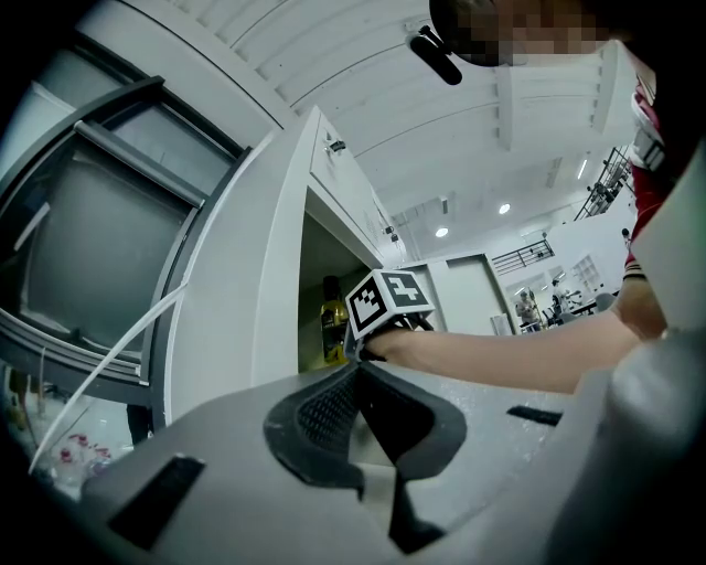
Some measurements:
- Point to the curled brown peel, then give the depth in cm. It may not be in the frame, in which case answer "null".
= null
- Is a bottle visible?
= yes
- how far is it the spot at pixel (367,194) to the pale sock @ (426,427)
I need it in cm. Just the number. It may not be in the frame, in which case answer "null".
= null
